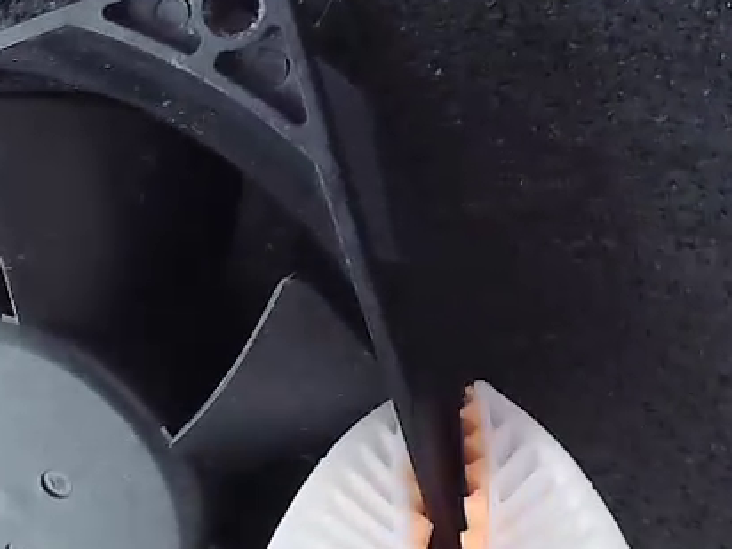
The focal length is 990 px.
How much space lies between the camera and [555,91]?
0.103 m

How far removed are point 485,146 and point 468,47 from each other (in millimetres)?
11

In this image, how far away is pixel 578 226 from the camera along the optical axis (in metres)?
0.108

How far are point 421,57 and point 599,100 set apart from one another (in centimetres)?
2.0

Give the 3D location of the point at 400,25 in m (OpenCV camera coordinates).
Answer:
(0.003, -0.027, 0.102)

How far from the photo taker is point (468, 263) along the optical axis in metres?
0.111

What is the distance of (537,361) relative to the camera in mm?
115

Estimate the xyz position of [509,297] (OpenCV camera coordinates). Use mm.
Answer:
(16, 3, 112)

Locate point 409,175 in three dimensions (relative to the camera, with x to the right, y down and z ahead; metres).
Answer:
(0.005, -0.011, 0.108)

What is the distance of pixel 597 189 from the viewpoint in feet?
0.349

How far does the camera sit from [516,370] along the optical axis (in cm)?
11.6

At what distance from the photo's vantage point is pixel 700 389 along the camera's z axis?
11.4 centimetres

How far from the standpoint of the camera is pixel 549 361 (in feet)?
0.376

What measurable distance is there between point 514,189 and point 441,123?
0.036ft

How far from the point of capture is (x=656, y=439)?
0.385 feet

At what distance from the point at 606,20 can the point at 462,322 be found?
0.038 m
